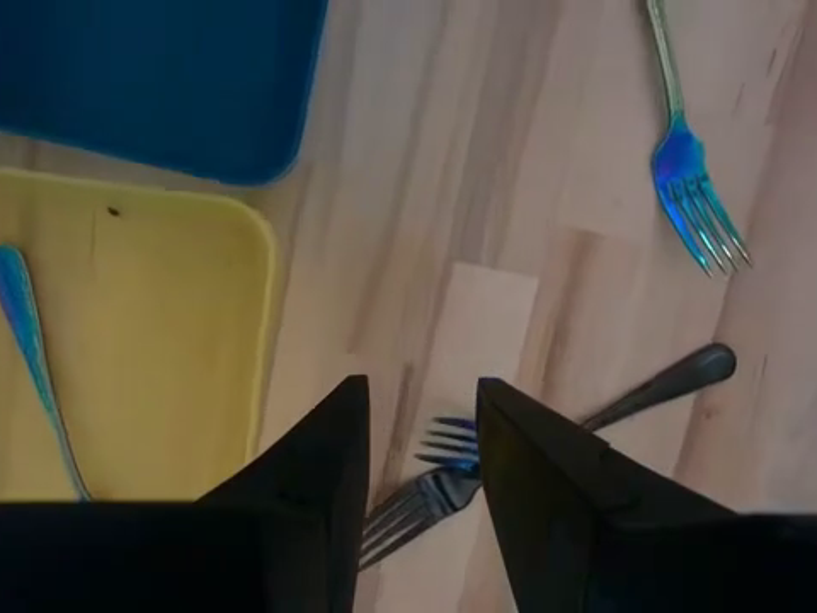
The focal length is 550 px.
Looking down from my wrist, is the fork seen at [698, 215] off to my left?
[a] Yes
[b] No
b
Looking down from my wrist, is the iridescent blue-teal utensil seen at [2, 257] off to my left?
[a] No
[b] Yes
b
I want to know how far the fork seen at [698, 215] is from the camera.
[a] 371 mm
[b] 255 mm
b
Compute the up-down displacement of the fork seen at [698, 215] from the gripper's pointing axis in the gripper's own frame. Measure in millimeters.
11 mm up
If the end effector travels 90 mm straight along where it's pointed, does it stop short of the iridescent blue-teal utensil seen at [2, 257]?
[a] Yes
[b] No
a
